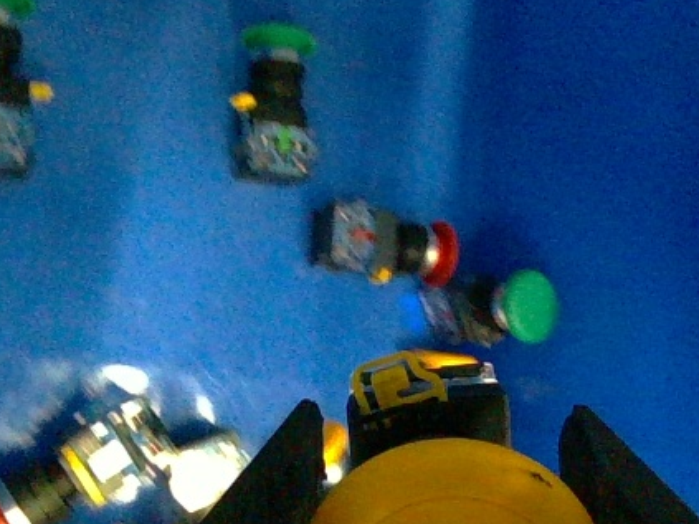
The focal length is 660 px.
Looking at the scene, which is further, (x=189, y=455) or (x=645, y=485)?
(x=189, y=455)

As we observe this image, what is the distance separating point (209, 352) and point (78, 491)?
82 mm

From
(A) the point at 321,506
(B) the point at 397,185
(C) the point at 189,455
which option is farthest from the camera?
(B) the point at 397,185

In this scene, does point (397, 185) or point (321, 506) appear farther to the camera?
point (397, 185)

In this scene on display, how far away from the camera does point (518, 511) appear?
0.076 meters

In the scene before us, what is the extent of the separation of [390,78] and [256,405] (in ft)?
0.673

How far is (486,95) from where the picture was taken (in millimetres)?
425

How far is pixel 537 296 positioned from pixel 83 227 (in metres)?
0.221

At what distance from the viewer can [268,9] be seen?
13.88 inches

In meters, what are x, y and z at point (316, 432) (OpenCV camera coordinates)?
(-0.005, 0.024, 0.094)

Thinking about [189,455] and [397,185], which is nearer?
[189,455]

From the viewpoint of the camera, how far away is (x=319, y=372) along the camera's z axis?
0.339m

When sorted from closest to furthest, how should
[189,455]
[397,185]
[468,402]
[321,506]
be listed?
[321,506]
[468,402]
[189,455]
[397,185]

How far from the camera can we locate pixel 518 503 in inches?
3.00

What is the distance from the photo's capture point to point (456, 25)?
0.426 m

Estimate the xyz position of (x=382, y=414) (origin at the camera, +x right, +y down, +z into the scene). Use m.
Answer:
(0.005, 0.024, 0.103)

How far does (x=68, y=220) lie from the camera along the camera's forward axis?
0.285 metres

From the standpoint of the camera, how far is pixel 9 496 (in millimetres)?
241

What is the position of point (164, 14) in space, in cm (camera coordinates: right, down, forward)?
(-8.8, -11.9, 32.3)

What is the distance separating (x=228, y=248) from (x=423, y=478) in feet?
0.842

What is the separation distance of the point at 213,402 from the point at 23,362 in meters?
0.082

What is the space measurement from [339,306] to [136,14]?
0.173m

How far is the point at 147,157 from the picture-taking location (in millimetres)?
310
